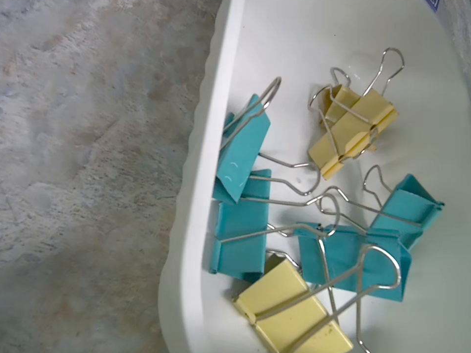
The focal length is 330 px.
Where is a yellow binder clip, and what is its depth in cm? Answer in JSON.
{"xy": [353, 116], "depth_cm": 20.3}
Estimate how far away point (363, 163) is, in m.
0.237
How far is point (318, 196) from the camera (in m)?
0.207
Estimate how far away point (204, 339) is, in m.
0.085
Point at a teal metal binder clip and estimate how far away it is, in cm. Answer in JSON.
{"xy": [245, 126], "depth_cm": 16.3}
